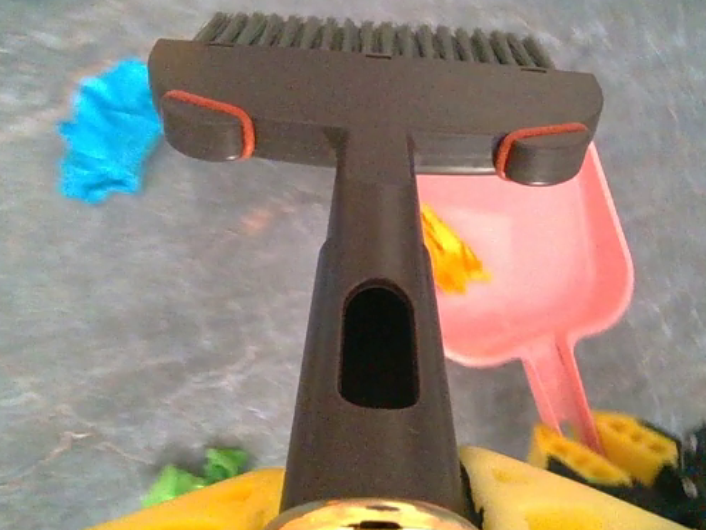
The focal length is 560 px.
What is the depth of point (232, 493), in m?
0.076
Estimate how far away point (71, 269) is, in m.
0.293
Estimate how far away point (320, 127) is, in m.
0.145
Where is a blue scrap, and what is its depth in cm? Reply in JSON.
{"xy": [114, 130], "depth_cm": 27.0}
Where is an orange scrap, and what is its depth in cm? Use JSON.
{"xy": [456, 264], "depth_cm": 32.7}
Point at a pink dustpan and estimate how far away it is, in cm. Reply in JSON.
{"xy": [550, 244], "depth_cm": 35.0}
